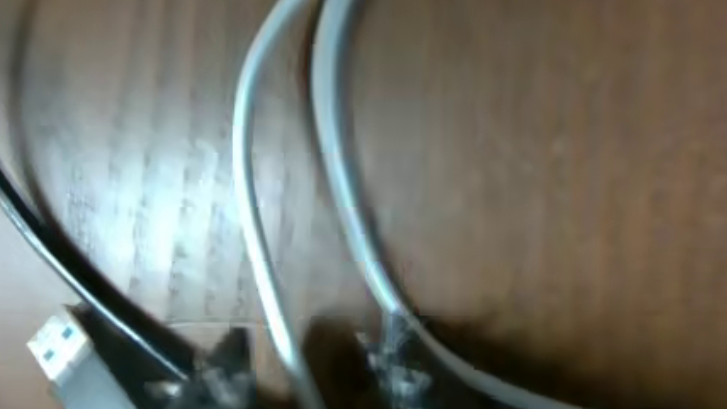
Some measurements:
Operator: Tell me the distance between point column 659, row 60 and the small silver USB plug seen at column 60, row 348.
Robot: 5.0 inches
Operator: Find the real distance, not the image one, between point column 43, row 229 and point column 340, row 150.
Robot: 3.0 inches
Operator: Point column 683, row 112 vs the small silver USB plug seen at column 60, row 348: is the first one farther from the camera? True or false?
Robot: false
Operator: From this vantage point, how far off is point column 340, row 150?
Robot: 4.0 inches
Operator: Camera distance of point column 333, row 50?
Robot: 4.0 inches
